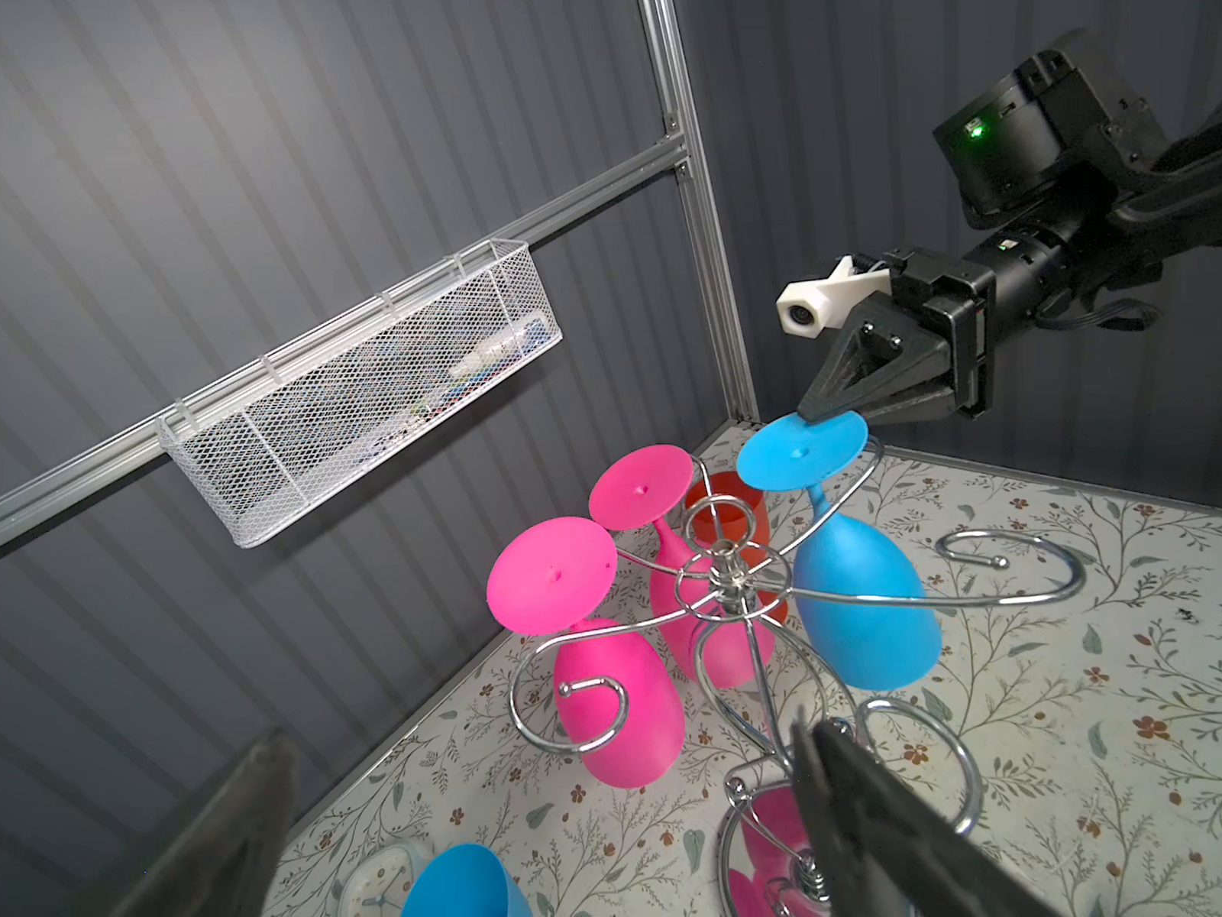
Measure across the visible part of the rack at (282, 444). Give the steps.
True span ≈ 38.8 cm
Opposite edges: (195, 485), (544, 295)
Span in pixels = √((544 − 195)² + (485 − 295)²) = 397 px
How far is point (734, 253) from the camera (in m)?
0.85
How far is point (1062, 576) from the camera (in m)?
0.52
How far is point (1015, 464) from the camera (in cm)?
69.2
